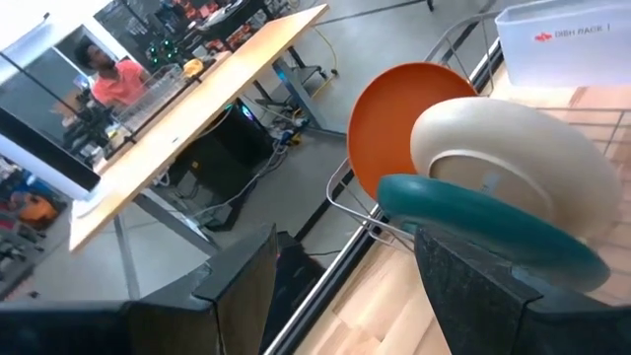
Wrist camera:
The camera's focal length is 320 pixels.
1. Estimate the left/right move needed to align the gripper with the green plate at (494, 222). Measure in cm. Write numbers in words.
Eleven centimetres to the right.
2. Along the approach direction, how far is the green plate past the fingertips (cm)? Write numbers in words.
Ten centimetres.
